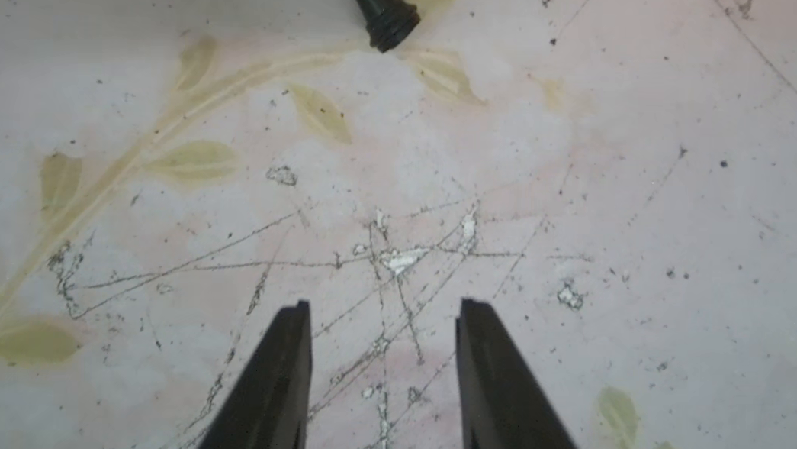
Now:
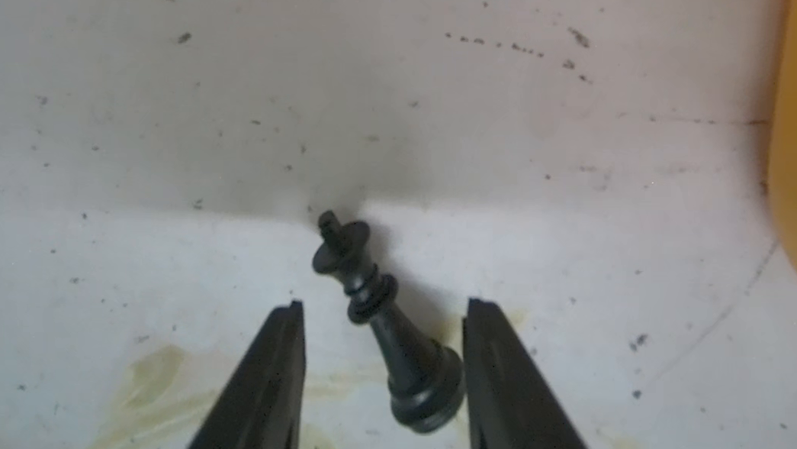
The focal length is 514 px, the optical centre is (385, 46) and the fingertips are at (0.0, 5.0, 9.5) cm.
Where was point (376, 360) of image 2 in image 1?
[355, 21]
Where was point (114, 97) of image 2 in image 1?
out of view
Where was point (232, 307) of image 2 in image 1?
[247, 0]
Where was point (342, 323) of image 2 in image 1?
[329, 1]
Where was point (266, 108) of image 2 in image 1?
out of view
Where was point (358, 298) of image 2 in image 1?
out of view
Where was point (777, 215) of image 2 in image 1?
out of view
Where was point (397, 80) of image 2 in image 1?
out of view
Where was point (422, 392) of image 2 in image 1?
[388, 17]
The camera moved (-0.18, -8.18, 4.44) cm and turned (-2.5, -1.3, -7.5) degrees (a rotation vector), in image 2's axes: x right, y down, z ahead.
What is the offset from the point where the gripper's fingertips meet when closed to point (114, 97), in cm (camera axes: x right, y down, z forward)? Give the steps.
Same point in image 1: out of view, so can't triangulate
Depth: about 10.8 cm
Right of the camera = (x - centre x) * depth / focal length = (114 - 385) * 10.8 / 514 = -5.7 cm
Down from the camera = (y - centre y) * depth / focal length = (97 - 46) * 10.8 / 514 = 1.1 cm
Offset = (right, down, depth) - fingertips = (-5.7, 1.1, 10.8) - (0.0, 5.0, 9.5) = (-5.7, -3.9, 1.3) cm
Between the fingers? no
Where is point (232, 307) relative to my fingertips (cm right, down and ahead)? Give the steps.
Same point in image 1: (247, 0)
Lens distortion: small
Without the rotation = (247, 0) rotated by (2.5, 1.3, 7.5) degrees = (267, -39)
Shift in y = -39 - 307 = -346 px
Pixels from centre = -39 - 46 = -85 px
Depth = (focal length * move down - pixels from centre * move ahead) / shift = (514 * (-8.18) - (-85) * 4.44) / (-346) = (-4204.52 - (-377.4)) / (-346) = -3827.12 / (-346) = 11.1 cm
Right of the camera: about -3.3 cm
Down from the camera: about 5.2 cm
Offset = (right, down, depth) - fingertips = (-3.3, 5.2, 11.1) - (0.0, 5.0, 9.5) = (-3.3, 0.2, 1.6) cm
Between the fingers? maybe
